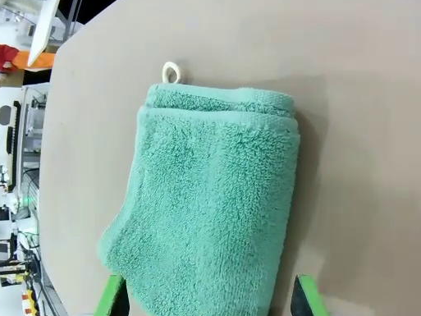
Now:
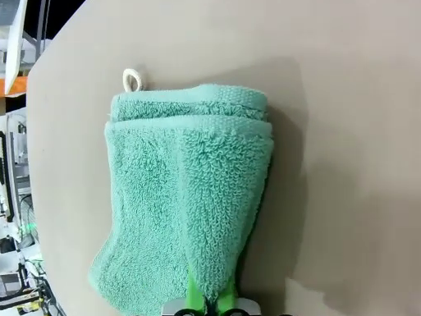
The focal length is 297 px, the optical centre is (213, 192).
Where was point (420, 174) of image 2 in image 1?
[413, 181]
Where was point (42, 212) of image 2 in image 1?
[49, 185]
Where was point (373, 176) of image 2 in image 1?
[374, 178]
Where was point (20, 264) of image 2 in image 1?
[13, 234]
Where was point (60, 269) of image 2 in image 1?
[57, 242]
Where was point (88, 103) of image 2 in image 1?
[121, 84]
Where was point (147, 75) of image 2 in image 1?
[186, 71]
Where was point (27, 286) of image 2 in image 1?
[14, 258]
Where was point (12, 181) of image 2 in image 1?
[20, 152]
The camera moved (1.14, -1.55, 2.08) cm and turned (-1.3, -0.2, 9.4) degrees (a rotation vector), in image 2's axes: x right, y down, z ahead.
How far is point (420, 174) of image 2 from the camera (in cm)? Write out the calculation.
In image 1: (413, 181)
Lens distortion: too large to triangulate
Estimated depth ≈ 9.0 cm
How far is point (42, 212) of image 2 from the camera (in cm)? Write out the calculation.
In image 1: (49, 185)
Lens distortion: too large to triangulate
Estimated depth ≈ 60.6 cm
